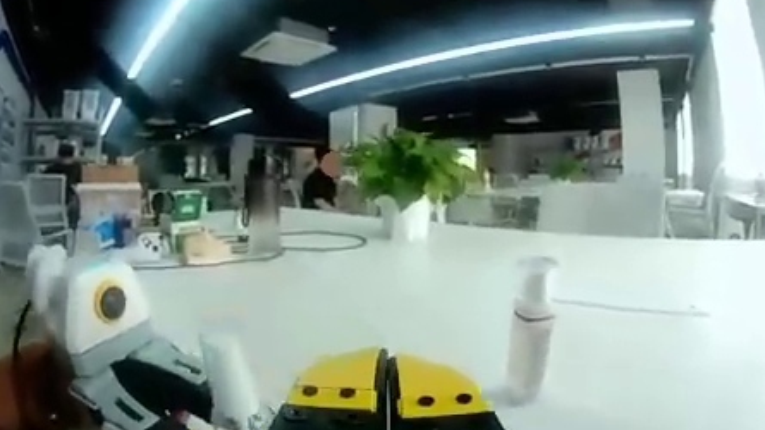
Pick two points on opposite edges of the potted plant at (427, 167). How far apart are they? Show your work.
True size ≈ 26.1 cm
Edge pixels: (377, 200), (456, 149)
Size in the image = √((456 - 377)² + (200 - 149)²) = 94 px
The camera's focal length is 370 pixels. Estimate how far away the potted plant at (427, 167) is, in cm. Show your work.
Depth = focal length · true size / size in the image = 370 · 26.1 / 94 = 102.7 cm
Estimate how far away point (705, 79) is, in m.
3.42
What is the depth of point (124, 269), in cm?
18.2
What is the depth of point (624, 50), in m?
3.98
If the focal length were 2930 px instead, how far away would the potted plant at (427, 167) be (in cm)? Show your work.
Depth = focal length · true size / size in the image = 2930 · 26.1 / 94 = 813.5 cm
